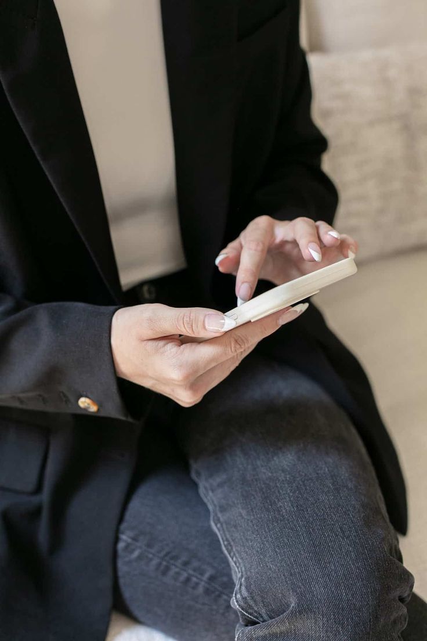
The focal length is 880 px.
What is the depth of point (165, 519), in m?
0.917
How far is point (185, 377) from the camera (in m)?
0.811
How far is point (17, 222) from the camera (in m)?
0.878
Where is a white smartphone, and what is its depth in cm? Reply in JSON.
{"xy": [292, 291], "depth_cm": 74.3}
